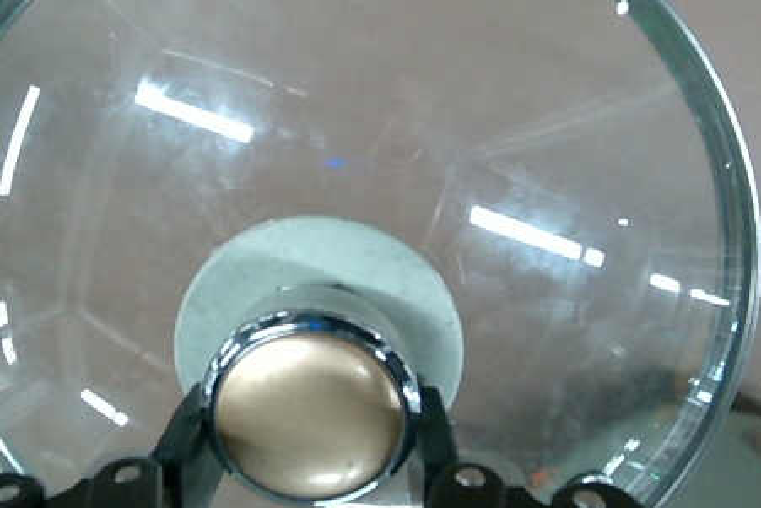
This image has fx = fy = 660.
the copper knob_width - 4.4 cm
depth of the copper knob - 13.1 cm
